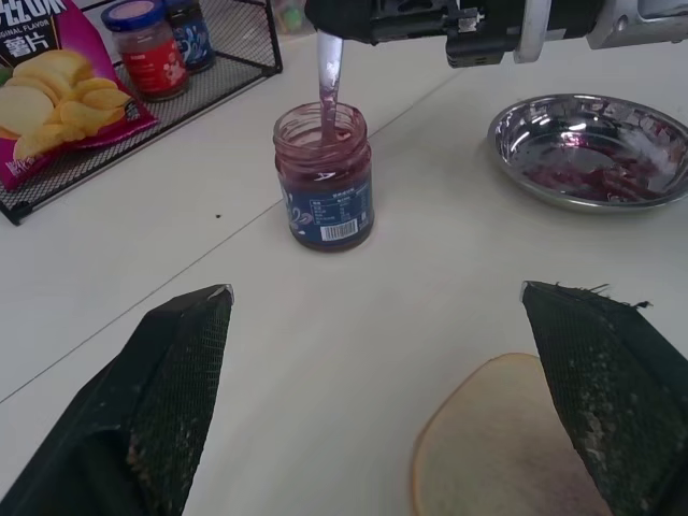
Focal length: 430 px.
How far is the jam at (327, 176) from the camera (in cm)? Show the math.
Actual size: about 5.4 cm
Opposite edges: (278, 179), (370, 174)
Size in the image = sqrt((370 - 278)^2 + (179 - 174)^2) = 92 px
Depth = focal length * actual size / size in the image = 430 * 5.4 / 92 = 25.2 cm
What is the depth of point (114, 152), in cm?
38.5
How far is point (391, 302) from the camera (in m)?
0.251
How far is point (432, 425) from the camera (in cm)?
19.1
